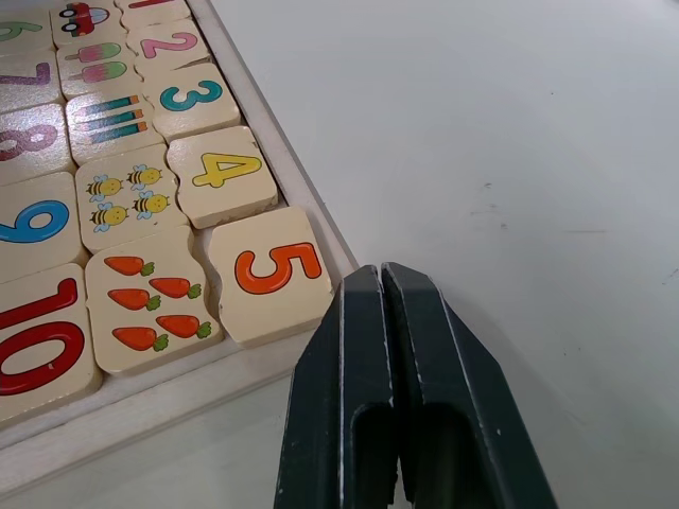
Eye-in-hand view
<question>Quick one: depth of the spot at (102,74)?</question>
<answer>15.5cm</answer>
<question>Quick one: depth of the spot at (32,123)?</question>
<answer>13.8cm</answer>
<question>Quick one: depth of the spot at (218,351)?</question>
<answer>9.9cm</answer>
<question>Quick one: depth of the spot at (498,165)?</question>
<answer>13.8cm</answer>
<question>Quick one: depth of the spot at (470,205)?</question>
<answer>12.8cm</answer>
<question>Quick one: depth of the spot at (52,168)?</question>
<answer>12.7cm</answer>
